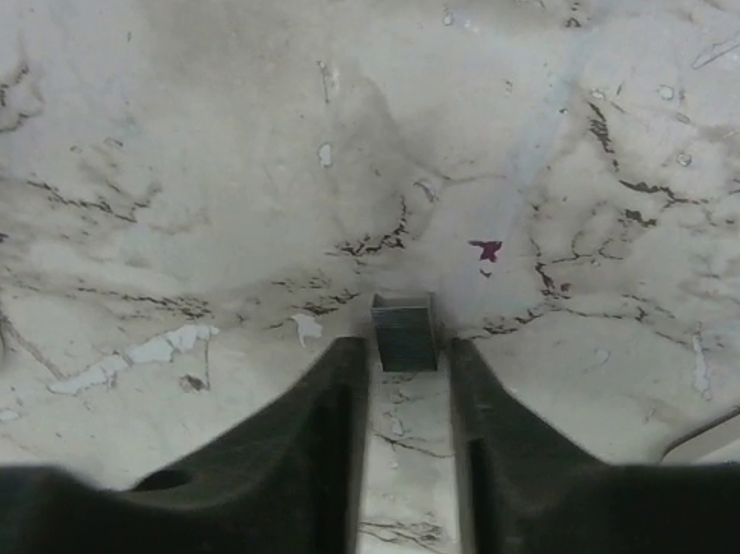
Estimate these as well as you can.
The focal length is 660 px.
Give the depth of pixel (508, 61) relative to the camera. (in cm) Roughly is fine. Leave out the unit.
11
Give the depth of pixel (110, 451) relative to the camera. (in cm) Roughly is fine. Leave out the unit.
19
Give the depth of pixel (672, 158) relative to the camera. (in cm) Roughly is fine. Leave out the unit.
12
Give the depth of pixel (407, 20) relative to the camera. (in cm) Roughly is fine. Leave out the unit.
11
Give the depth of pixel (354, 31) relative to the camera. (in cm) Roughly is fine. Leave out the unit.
12
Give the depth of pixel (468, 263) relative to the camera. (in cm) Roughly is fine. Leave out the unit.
14
